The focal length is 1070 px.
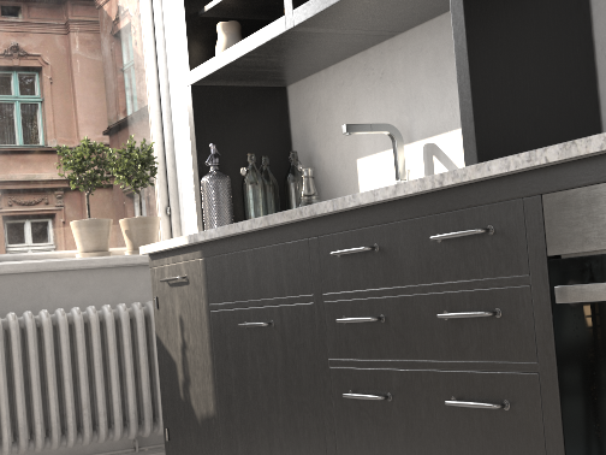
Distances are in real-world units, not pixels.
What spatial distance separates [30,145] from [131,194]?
0.49 m

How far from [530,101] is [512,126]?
0.29 feet

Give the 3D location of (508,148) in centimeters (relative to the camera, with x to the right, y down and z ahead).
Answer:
(49, -19, 256)

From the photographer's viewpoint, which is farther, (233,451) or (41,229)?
(41,229)

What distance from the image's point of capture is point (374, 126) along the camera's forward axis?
3.36 m

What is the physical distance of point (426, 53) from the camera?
3358 mm

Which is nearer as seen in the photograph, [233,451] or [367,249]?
[367,249]

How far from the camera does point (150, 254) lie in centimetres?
382

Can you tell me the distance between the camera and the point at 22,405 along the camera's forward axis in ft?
13.1

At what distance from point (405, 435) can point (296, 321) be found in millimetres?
552

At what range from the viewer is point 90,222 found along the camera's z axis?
438 cm

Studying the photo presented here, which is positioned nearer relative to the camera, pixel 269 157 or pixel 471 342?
pixel 471 342

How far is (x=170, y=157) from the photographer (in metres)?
4.79

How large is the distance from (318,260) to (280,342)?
1.07ft

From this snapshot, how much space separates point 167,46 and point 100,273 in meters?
1.12

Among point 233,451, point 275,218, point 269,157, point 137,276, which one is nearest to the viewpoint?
point 275,218

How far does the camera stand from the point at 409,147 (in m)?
3.46

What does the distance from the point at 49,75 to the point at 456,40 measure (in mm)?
2517

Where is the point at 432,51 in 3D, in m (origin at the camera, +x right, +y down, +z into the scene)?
(0.40, -0.54, 3.33)

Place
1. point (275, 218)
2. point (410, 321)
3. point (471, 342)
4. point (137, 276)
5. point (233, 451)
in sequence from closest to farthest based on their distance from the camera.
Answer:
point (471, 342), point (410, 321), point (275, 218), point (233, 451), point (137, 276)

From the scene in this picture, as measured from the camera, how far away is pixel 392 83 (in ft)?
11.6

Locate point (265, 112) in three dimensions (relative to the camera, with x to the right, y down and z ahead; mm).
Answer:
(-145, -436, 4079)

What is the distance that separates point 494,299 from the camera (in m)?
2.17
